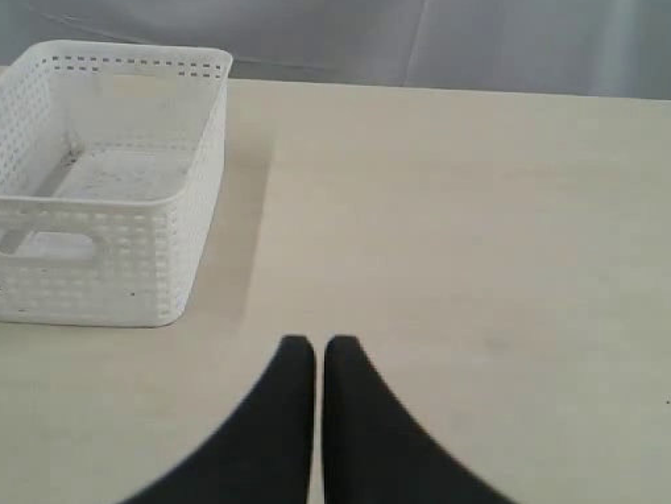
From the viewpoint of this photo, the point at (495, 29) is nine hundred ninety-seven millimetres away.
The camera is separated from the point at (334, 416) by ninety-six millimetres.
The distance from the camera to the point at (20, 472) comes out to two hundred ninety-five millimetres.
